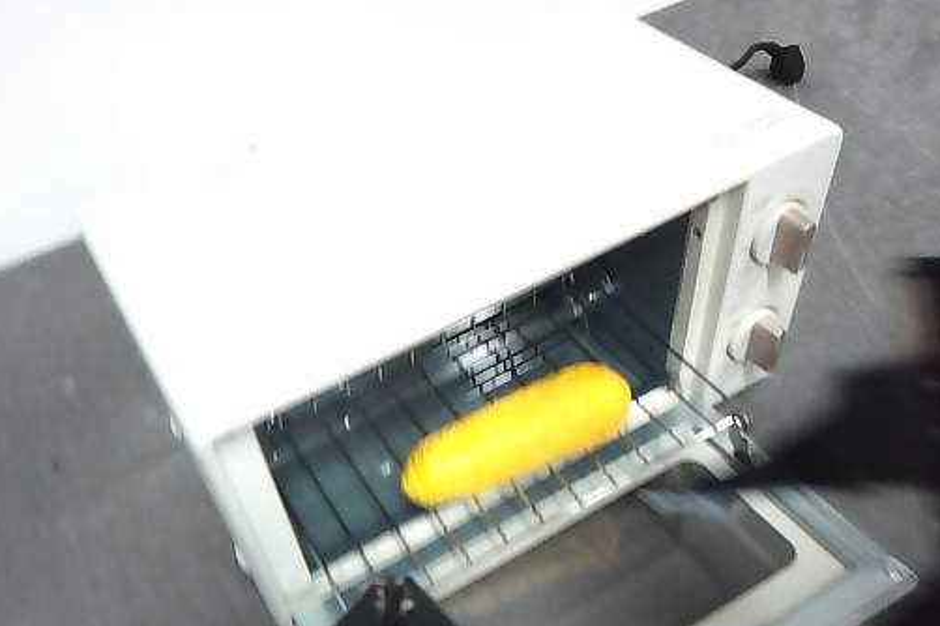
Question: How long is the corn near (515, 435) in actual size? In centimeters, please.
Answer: about 13.8 cm

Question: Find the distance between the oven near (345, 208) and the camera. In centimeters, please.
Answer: about 43.6 cm

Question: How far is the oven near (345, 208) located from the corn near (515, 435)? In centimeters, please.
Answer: about 14.7 cm

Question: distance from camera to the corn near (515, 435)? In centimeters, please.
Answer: about 44.8 cm

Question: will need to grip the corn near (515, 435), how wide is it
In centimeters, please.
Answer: about 4.4 cm

